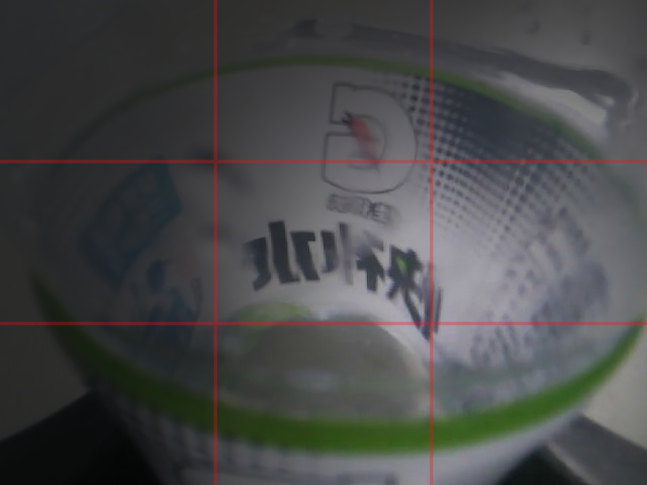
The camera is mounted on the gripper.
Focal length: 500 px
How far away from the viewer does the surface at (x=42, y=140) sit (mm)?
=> 327
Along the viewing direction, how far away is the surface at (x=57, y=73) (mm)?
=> 395
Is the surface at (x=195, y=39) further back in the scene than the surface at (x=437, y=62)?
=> yes
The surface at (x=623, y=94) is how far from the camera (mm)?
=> 314
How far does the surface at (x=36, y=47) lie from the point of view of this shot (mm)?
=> 400
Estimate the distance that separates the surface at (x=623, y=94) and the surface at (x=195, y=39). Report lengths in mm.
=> 320
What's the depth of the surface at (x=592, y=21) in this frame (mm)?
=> 382
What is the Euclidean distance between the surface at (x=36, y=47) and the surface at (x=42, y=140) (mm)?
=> 120
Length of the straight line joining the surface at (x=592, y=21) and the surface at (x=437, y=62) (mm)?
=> 131
